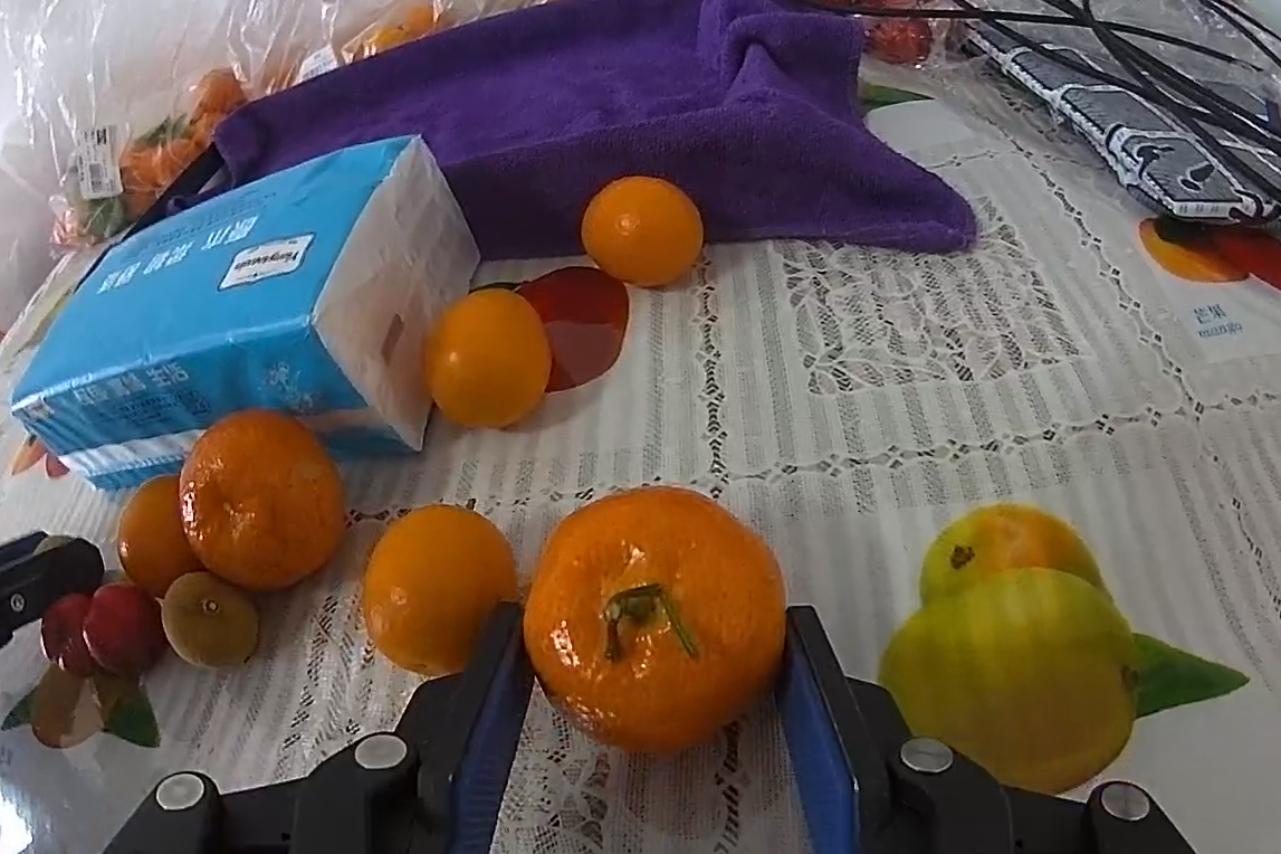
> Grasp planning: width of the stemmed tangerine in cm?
4.2
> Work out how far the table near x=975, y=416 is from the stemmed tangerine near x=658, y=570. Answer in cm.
9.2
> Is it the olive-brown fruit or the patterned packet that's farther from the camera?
patterned packet
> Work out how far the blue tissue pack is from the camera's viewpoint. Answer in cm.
13.9
